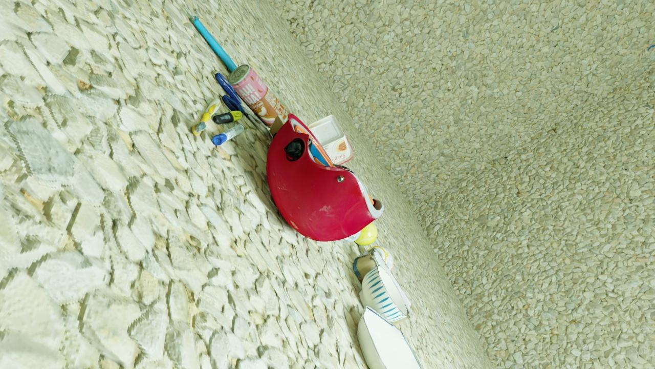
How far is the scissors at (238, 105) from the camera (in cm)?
94.1
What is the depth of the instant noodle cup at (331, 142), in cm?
125.5
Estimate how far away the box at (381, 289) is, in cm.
107.4
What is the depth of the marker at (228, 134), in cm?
77.9
